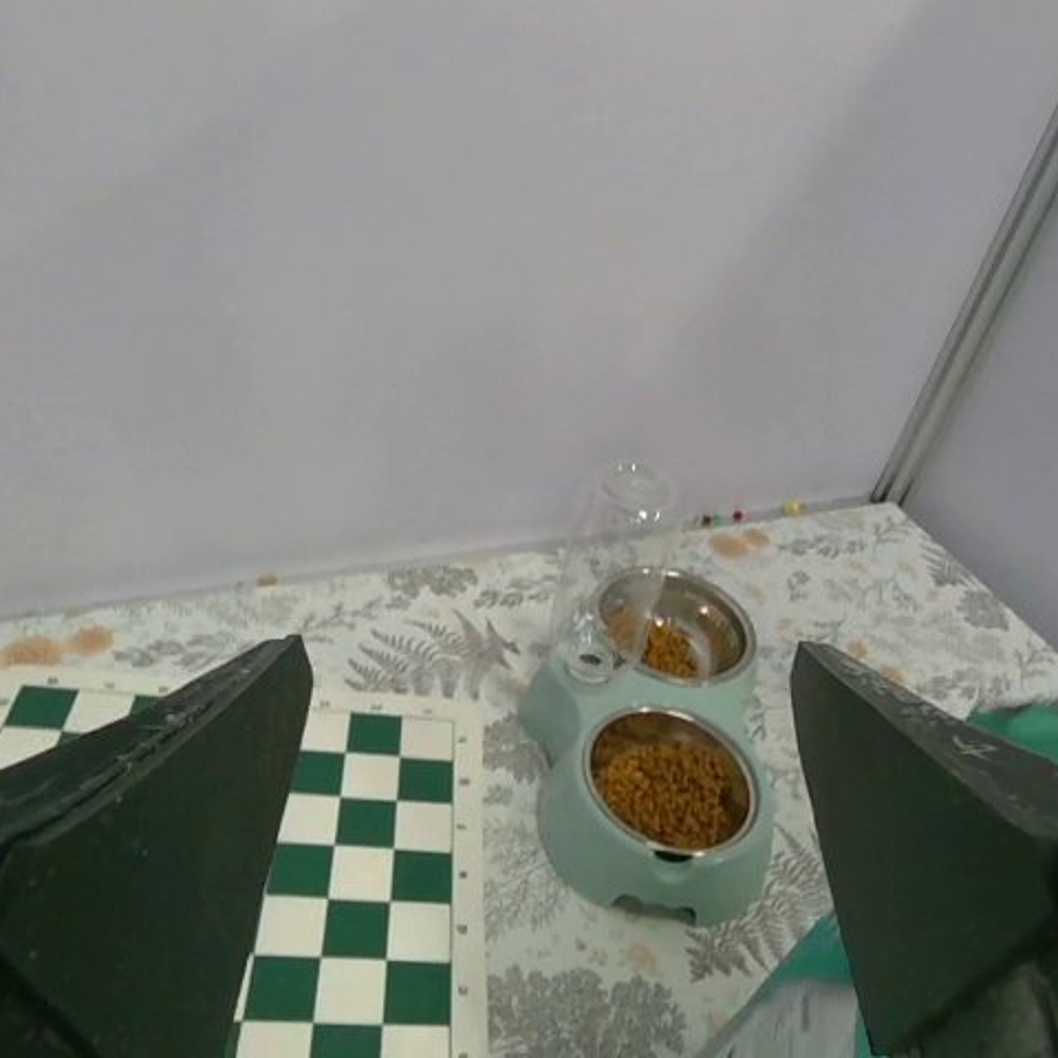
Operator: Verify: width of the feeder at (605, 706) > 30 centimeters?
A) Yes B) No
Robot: B) No
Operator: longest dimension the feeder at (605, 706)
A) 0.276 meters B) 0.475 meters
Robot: A) 0.276 meters
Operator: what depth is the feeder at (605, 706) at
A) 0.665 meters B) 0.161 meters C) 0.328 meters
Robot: A) 0.665 meters
